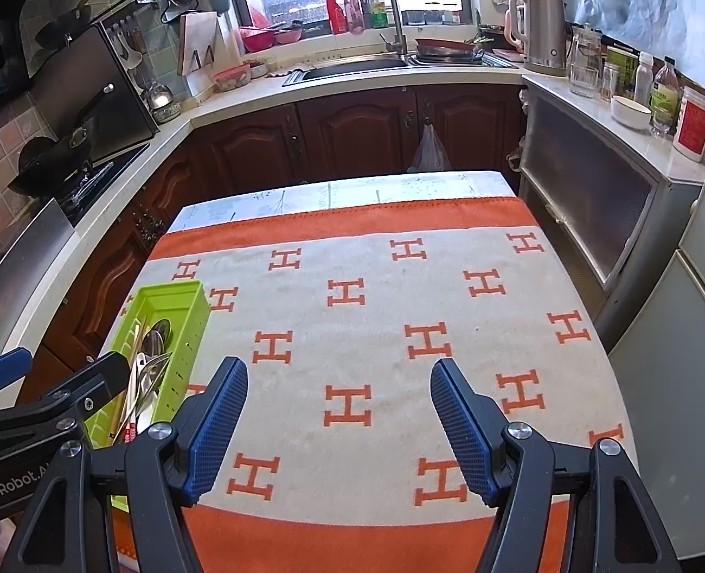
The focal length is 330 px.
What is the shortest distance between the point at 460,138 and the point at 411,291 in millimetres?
808

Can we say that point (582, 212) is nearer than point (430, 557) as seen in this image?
No

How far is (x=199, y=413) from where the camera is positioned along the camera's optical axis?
84 mm

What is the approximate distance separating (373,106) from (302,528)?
102.6 cm

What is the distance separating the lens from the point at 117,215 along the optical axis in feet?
1.882

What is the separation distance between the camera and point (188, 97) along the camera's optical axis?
0.977 m

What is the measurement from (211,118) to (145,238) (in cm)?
47.0

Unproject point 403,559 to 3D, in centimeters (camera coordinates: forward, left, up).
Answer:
(20.6, -4.5, -22.7)

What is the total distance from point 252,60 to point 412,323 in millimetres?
1421

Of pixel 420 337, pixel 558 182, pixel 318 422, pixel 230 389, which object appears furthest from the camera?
pixel 558 182

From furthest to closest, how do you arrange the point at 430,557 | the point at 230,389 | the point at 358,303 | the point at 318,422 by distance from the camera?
the point at 358,303 → the point at 318,422 → the point at 430,557 → the point at 230,389

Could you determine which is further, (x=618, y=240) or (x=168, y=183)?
(x=168, y=183)

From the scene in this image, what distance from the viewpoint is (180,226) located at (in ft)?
1.994

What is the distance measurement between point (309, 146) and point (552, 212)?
774 mm

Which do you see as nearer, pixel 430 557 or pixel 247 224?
pixel 430 557

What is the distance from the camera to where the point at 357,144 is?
3.283 feet

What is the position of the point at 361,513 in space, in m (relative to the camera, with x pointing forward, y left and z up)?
(0.240, -0.010, -0.197)

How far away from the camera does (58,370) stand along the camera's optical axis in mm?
396

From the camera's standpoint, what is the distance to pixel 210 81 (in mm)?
1088

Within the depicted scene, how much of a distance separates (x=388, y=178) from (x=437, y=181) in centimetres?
9.3

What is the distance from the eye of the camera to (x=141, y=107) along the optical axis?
29.61 inches

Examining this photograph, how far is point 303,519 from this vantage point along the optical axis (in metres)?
0.240

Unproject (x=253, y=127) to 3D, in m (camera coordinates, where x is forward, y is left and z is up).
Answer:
(0.939, 0.311, 0.505)
